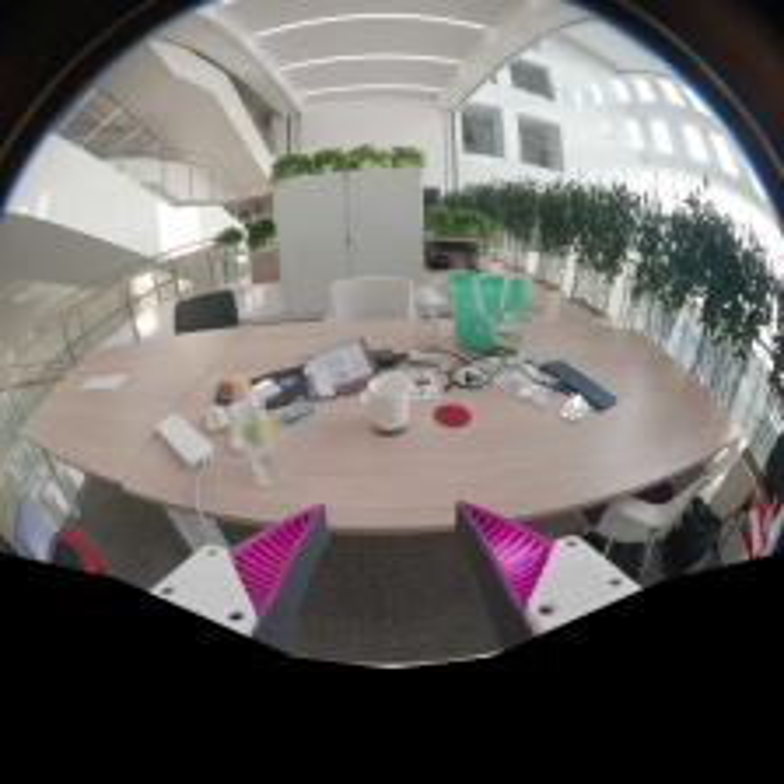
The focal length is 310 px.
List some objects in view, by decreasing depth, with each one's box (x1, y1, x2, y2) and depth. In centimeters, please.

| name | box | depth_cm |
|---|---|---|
| black chair | [175, 290, 238, 332] | 160.2 |
| white chair | [332, 276, 413, 318] | 135.3 |
| green tote bag | [448, 273, 525, 350] | 94.9 |
| clear plastic bottle | [413, 284, 441, 350] | 91.5 |
| white paper | [318, 354, 357, 385] | 88.4 |
| white paper | [343, 343, 371, 382] | 87.9 |
| dark blue keyboard | [542, 360, 616, 410] | 86.4 |
| red round coaster | [434, 406, 472, 427] | 72.7 |
| white mug | [368, 371, 410, 434] | 68.9 |
| white power strip | [158, 413, 214, 466] | 59.0 |
| clear plastic bottle | [234, 392, 284, 486] | 46.1 |

